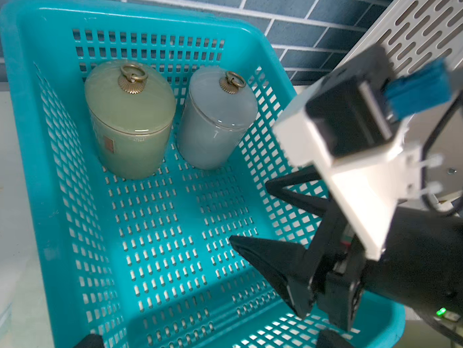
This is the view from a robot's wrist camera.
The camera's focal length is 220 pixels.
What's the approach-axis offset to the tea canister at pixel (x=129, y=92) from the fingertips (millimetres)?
approx. 159 mm

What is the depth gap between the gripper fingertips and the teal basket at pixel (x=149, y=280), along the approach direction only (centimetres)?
approx. 12.0 cm

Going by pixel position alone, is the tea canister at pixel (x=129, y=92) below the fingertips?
no

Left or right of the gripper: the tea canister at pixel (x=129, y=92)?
left

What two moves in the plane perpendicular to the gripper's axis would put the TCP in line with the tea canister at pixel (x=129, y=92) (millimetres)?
left: 72 mm, then up: 83 mm

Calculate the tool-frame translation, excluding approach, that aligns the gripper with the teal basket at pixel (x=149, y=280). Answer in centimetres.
left: 6.6 cm, then down: 8.7 cm

